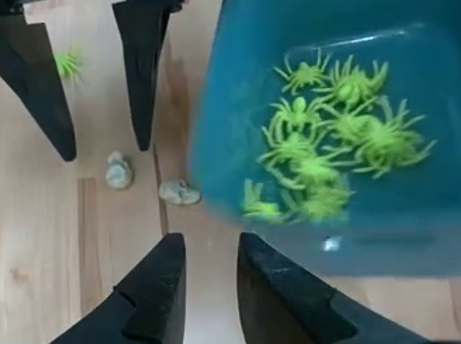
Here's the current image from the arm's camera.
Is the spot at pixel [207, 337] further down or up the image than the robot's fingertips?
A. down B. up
A
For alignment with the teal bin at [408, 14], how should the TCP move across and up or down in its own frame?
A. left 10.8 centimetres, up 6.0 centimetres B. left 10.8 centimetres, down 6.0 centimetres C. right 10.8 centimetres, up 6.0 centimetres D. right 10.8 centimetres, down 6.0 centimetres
C
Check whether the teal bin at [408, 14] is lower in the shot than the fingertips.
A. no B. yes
A
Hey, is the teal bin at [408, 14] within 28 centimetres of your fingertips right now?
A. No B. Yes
B
